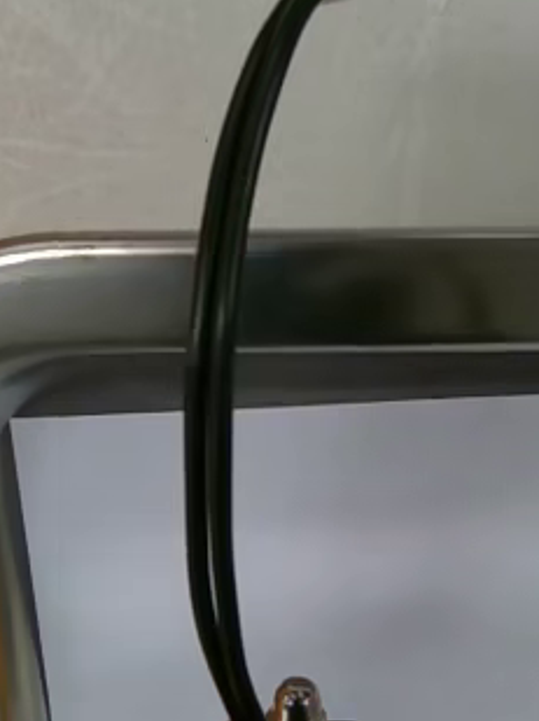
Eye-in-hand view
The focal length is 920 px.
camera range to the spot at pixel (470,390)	5.0 in.
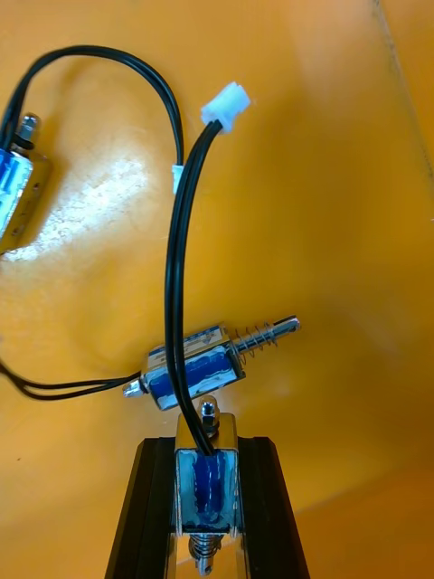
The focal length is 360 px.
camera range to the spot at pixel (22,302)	4.6 in.
